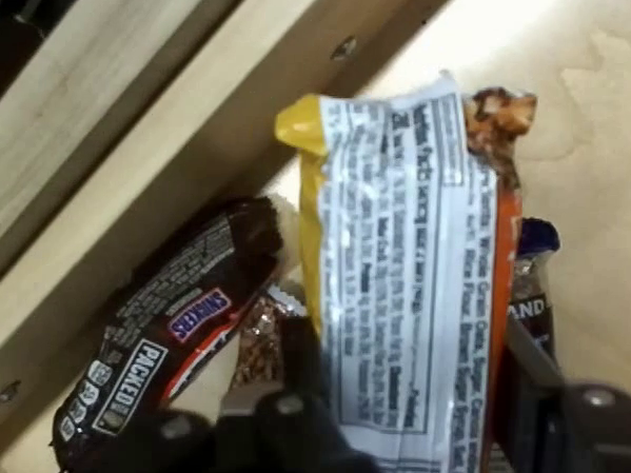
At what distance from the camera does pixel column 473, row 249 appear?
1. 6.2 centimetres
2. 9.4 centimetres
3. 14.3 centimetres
3.
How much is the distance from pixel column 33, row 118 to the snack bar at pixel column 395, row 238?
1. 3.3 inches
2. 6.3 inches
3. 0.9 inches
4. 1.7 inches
1.
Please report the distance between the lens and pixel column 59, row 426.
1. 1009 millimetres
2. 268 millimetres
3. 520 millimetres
2.
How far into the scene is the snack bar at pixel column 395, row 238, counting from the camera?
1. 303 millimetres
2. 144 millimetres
2.
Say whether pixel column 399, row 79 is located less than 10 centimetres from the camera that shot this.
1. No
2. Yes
1.
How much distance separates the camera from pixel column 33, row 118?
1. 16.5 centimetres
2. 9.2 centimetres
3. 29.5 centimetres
1.
